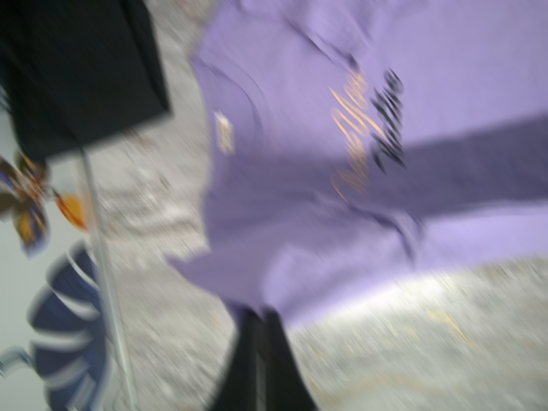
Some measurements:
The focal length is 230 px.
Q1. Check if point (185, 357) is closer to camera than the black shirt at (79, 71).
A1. no

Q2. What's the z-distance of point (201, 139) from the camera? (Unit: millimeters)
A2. 301 mm

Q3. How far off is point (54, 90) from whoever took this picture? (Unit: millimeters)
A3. 268 mm

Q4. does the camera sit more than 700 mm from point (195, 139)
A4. no

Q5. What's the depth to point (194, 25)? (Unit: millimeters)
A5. 287 mm

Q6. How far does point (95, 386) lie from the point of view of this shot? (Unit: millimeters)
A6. 328 mm

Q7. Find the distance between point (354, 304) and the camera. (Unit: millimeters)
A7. 323 mm

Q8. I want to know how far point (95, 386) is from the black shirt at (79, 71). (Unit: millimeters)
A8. 403 mm

